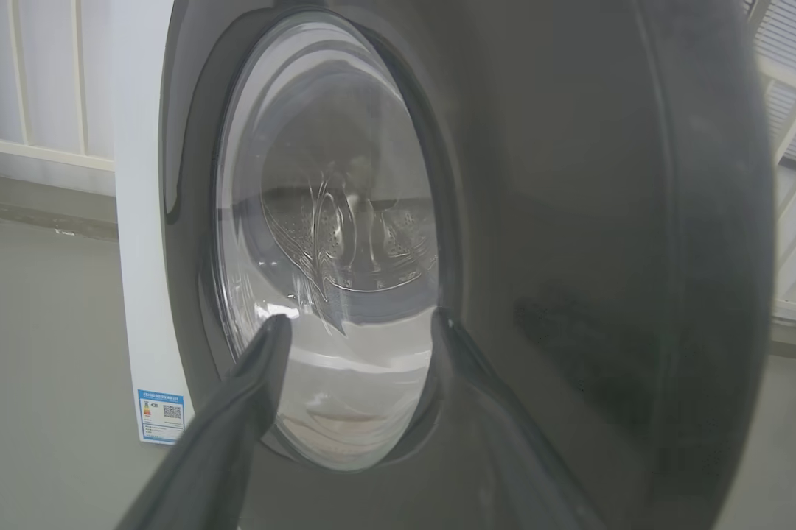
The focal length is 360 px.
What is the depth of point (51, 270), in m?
1.002
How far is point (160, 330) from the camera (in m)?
0.491
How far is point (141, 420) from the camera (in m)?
0.566
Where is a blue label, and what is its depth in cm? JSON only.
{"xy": [161, 415], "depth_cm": 56.1}
